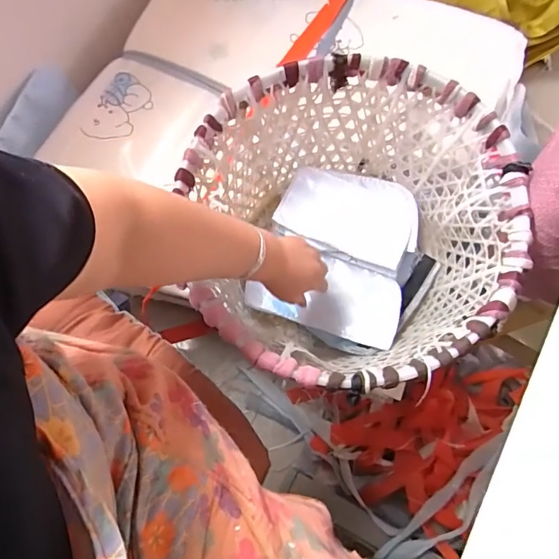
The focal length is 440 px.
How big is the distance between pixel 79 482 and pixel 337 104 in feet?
1.93

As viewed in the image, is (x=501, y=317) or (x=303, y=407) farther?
(x=303, y=407)

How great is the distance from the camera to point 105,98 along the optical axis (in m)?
0.83

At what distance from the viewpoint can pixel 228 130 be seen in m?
0.59

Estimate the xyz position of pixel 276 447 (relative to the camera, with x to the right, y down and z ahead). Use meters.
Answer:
(-0.007, 0.359, 0.932)

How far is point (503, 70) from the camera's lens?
0.87 metres

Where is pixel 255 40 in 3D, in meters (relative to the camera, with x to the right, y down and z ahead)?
(-0.050, -0.489, 0.895)

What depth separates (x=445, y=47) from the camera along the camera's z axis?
2.885ft

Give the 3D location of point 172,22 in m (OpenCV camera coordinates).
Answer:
(-0.221, -0.530, 0.900)

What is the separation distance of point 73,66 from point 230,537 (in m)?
0.88

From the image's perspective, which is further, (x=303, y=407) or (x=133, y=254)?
(x=303, y=407)

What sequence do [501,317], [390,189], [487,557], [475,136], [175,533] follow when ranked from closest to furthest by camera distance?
[487,557], [175,533], [501,317], [475,136], [390,189]

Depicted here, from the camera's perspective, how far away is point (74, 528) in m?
0.22

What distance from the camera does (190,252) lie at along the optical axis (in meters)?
0.39

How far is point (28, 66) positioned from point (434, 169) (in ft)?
2.36

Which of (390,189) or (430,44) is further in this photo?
(430,44)

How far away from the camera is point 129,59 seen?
866mm

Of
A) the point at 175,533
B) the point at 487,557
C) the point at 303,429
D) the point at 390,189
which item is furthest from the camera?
the point at 303,429

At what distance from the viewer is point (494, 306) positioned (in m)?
0.49

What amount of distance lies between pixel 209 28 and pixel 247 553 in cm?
93.4

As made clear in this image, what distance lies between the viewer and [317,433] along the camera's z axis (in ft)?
3.01

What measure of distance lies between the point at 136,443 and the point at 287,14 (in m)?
0.89

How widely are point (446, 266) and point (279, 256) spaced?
1.044ft
